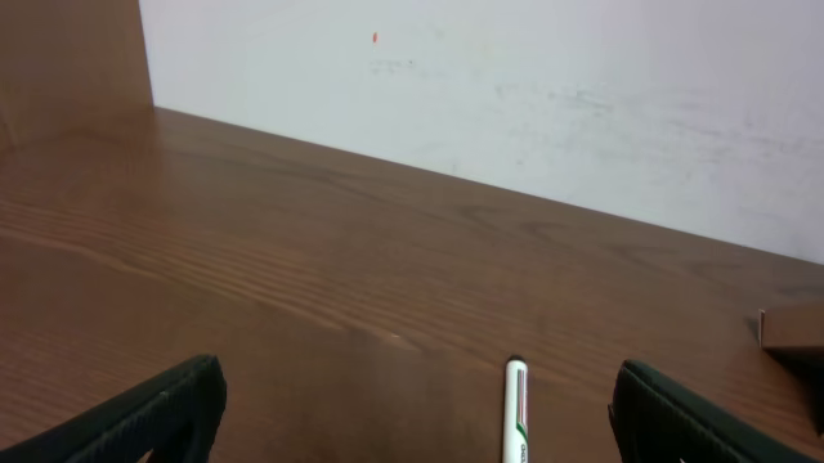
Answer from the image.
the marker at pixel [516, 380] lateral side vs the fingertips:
right
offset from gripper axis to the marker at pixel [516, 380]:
right: 7.4 centimeters / down: 15.4 centimeters
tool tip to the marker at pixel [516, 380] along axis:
15.1 centimeters
